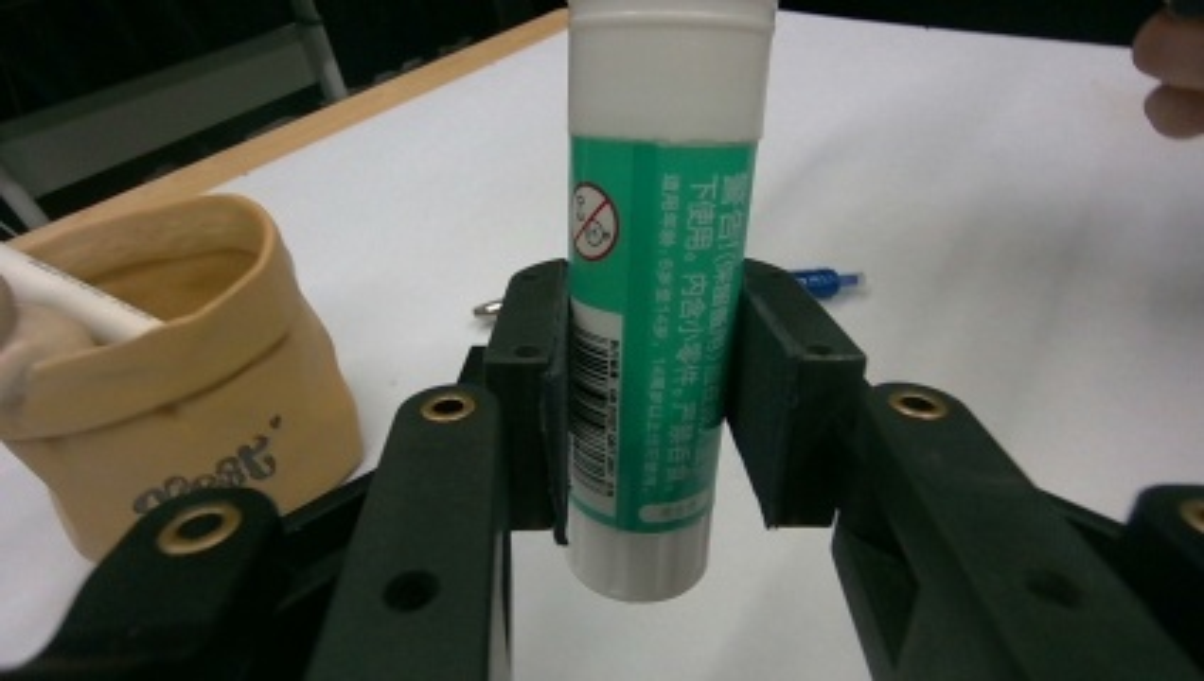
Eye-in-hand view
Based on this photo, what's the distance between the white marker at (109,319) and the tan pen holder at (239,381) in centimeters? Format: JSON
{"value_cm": 3.6}
